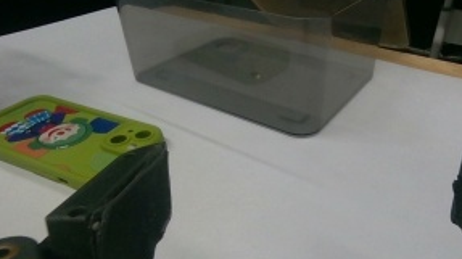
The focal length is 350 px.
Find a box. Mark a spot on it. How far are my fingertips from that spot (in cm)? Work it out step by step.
Where the fingertips would meet: at (303, 164), depth ≈ 11.2 cm
Box: at (242, 31), depth ≈ 26.7 cm
Ahead = object depth − fingertip depth = 26.7 − 11.2 = 15.5 cm
Right of the fingertips ≈ -3.5 cm
Down from the fingertips ≈ -9.3 cm
Distance = √(ahead² + right² + down²) = √(15.5² + (-3.5)² + (-9.3)²) = 18.4 cm
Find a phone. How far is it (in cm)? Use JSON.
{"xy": [52, 135], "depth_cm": 27.3}
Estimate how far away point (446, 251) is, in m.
0.201
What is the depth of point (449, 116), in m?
0.323
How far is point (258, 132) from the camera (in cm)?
29.9
